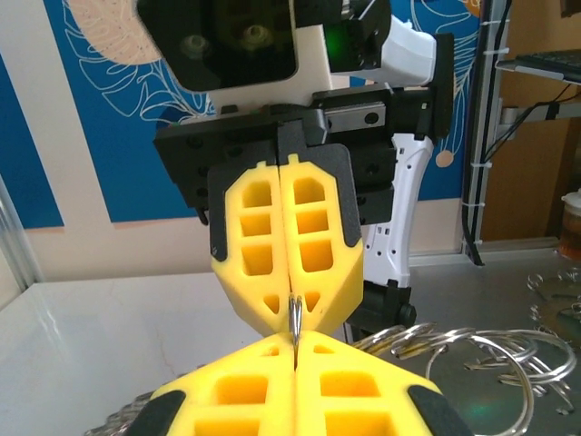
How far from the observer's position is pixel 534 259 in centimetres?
73.5

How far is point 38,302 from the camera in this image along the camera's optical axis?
0.758 meters

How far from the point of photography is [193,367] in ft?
1.816

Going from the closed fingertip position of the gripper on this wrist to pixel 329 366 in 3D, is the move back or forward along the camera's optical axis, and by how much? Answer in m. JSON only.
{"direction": "back", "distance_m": 0.021}

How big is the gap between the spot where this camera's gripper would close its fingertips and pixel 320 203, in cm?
5.0

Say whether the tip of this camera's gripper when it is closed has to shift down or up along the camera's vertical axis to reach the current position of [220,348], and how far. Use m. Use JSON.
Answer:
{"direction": "down", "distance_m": 0.180}

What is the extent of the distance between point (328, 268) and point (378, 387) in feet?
0.184

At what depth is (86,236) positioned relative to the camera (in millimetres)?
820

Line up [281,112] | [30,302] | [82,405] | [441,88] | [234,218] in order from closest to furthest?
[234,218]
[281,112]
[441,88]
[82,405]
[30,302]

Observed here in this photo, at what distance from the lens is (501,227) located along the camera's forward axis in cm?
91.6

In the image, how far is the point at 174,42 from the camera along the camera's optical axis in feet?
0.344

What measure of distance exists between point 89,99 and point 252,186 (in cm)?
72.1

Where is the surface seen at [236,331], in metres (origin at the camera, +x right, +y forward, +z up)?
(-0.095, 0.621, -0.198)

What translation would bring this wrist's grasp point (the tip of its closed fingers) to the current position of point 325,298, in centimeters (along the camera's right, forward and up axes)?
(0.9, 1.4, 1.1)

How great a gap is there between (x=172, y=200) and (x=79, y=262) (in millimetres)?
296

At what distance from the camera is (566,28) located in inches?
30.27

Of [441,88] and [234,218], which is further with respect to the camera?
[441,88]

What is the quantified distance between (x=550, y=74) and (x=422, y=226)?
1.174ft

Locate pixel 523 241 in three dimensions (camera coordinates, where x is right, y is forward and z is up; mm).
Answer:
(528, 803, -54)

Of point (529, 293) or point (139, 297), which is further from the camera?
point (139, 297)

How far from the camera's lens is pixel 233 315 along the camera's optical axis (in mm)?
661

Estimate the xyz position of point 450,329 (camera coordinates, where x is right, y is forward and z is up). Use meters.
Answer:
(0.258, 0.574, -0.181)

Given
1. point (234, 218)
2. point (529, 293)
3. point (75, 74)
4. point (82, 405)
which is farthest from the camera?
point (75, 74)

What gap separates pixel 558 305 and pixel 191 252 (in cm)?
72.2

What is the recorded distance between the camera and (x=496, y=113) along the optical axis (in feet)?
2.156

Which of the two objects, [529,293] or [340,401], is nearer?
[340,401]

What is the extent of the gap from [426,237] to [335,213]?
28.67 inches
